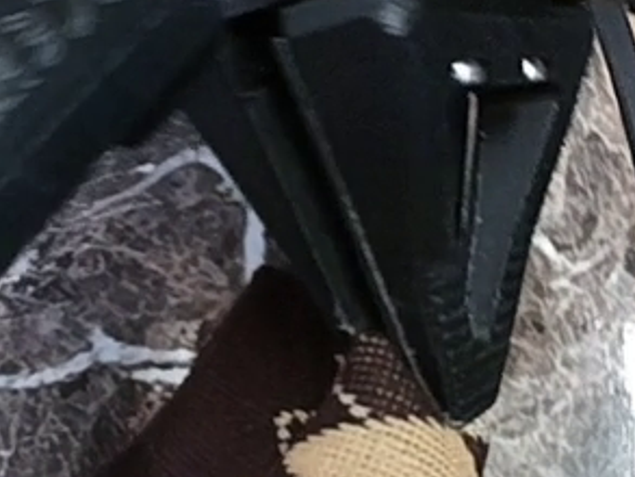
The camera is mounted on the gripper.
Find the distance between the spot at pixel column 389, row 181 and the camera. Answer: 10.4 centimeters.
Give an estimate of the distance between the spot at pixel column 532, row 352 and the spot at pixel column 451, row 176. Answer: 6.5 centimeters.
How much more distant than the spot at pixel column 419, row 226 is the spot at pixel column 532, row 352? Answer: 5.0 centimeters.
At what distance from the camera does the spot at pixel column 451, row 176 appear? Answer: 10.9 centimeters.
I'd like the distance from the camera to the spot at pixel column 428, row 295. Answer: 11.4 centimeters.
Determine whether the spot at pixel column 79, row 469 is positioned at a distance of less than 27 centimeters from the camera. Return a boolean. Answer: True
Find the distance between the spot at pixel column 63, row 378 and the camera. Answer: 17.5 centimeters.
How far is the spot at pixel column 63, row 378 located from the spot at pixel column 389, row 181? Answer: 11.1 centimeters.
